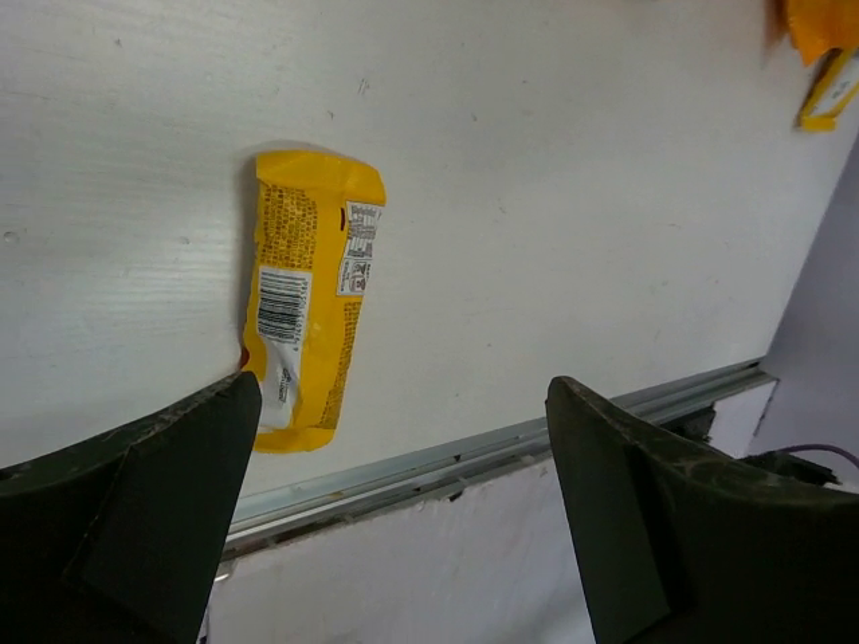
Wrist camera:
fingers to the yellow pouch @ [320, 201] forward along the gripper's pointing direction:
9.4 cm
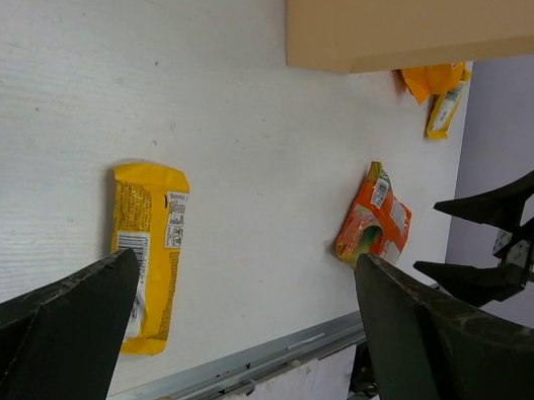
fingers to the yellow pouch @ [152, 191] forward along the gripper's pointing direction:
10.3 cm
